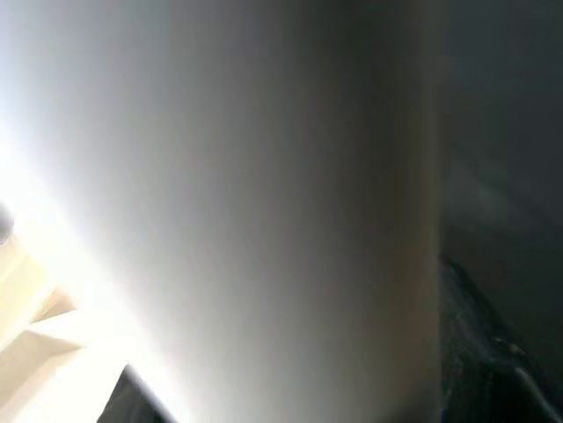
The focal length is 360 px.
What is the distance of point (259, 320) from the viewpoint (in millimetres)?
61

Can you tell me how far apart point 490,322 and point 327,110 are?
0.155 feet

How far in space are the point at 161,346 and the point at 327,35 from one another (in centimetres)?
6.8

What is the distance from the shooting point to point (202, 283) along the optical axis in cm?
6.1

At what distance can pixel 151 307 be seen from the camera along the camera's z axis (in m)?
0.064

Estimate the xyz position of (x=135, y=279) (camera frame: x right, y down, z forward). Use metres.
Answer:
(-0.026, 0.013, 0.064)

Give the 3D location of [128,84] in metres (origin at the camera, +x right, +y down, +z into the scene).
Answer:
(-0.026, -0.021, 0.060)

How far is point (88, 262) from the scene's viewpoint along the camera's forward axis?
7.1cm

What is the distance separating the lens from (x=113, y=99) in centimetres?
6.2

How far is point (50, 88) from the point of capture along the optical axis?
0.068 m

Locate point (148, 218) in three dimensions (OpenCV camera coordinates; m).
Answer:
(-0.023, 0.002, 0.063)

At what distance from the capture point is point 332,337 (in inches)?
2.39

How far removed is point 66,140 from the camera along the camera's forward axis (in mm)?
69

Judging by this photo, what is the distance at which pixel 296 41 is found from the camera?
0.063m

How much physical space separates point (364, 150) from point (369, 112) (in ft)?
0.050

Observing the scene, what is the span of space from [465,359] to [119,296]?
6.2 cm
